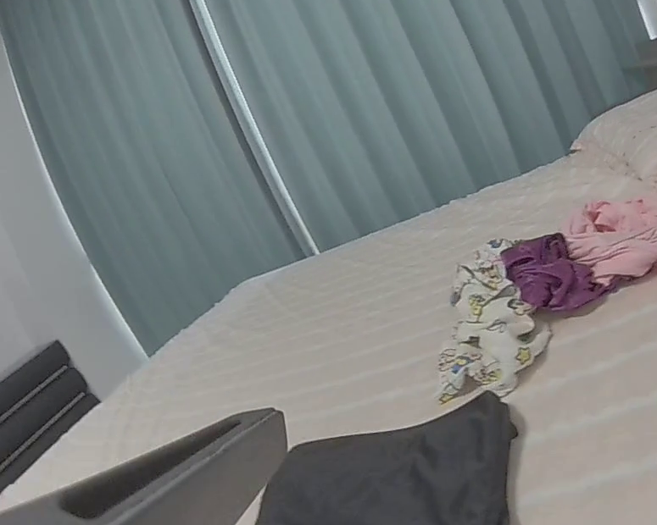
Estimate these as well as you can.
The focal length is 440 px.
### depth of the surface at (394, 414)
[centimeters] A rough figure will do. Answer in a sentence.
In camera coordinates, the surface at (394, 414) has a depth of 60 centimeters.

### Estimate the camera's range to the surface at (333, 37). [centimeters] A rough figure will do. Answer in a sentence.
The depth of the surface at (333, 37) is 173 centimeters.

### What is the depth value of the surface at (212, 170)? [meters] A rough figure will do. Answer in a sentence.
The distance from the camera to the surface at (212, 170) is 2.22 meters.

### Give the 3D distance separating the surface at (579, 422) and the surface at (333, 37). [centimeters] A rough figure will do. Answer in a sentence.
From the surface at (579, 422) to the surface at (333, 37) it is 176 centimeters.

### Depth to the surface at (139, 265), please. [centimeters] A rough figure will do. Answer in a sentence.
Looking through the camera, the surface at (139, 265) is about 267 centimeters away.

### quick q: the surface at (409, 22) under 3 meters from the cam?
Yes

